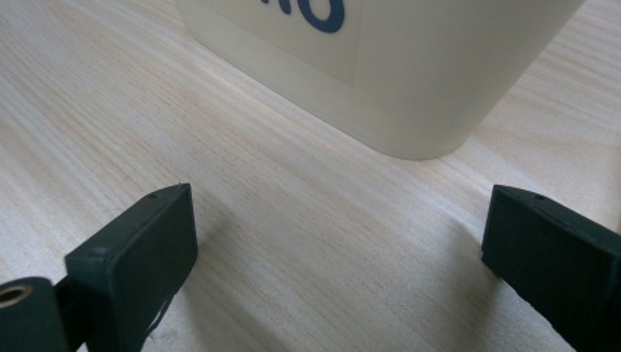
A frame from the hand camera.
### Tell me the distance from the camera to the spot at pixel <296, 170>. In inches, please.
About 4.4 inches.

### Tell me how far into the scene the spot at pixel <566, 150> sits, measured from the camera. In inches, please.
About 4.5 inches.

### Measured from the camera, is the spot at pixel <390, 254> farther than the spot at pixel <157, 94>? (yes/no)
No.

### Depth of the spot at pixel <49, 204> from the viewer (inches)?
About 4.2 inches.

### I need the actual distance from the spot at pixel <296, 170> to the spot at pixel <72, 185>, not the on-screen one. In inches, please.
About 3.1 inches.

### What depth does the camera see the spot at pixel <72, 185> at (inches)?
About 4.3 inches.

